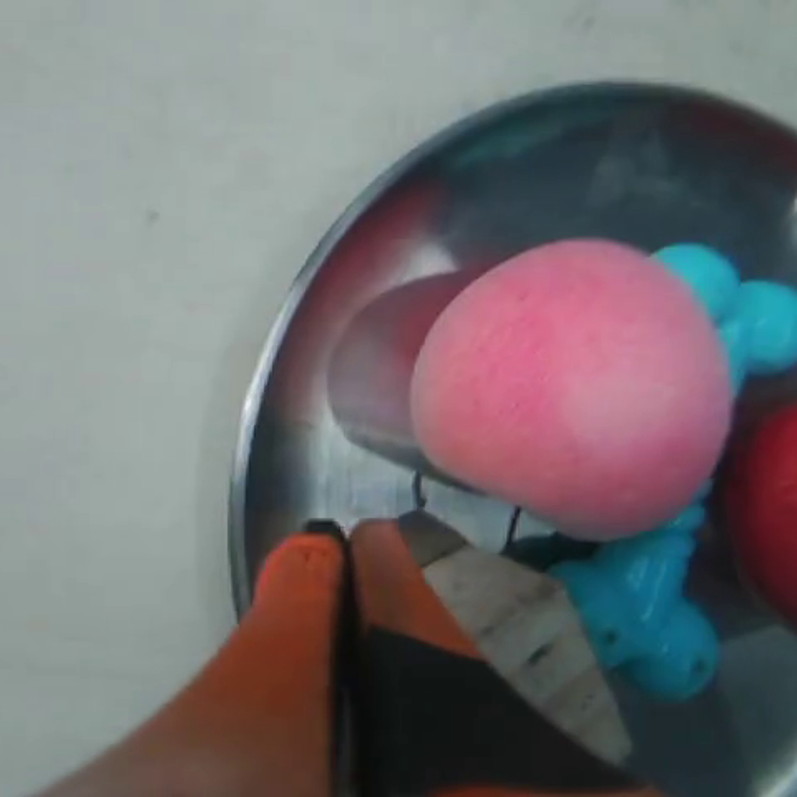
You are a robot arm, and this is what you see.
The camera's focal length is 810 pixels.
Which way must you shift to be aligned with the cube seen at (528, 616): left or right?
Right
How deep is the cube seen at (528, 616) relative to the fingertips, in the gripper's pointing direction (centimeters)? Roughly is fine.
Around 6 cm
